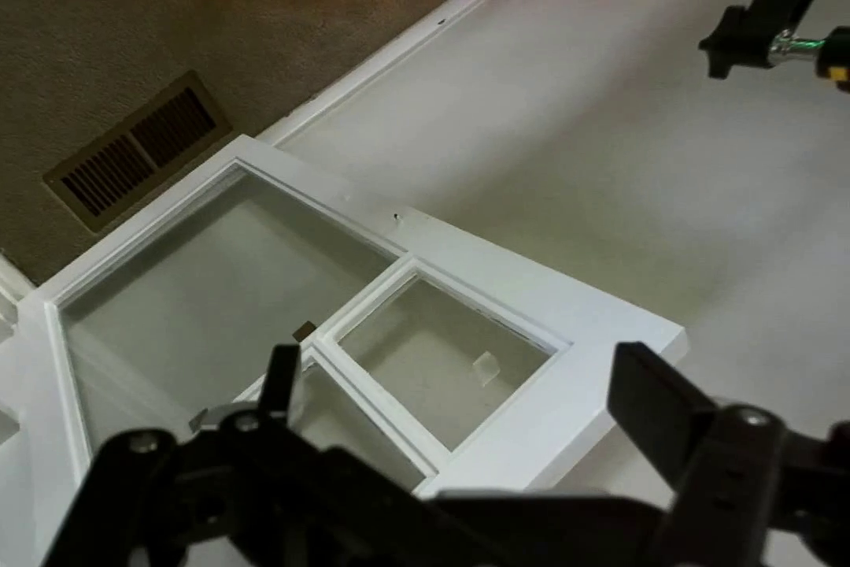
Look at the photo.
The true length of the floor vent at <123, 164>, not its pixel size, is 0.331 m.
